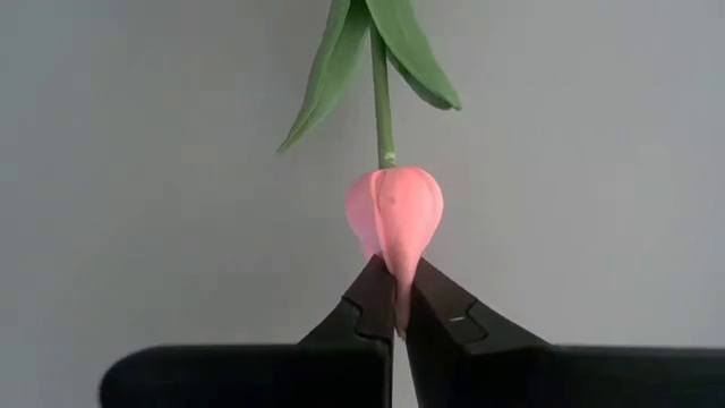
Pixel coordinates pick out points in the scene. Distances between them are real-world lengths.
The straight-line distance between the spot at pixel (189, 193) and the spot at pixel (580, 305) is 0.21 m.
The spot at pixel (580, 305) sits 0.20 m from the camera.
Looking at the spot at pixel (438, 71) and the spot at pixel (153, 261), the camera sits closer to the spot at pixel (438, 71).
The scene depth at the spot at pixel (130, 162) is 0.16 m.
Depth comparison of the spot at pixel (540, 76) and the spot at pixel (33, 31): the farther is the spot at pixel (540, 76).
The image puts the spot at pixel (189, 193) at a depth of 0.16 m.
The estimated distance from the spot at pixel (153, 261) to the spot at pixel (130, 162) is 0.04 m.
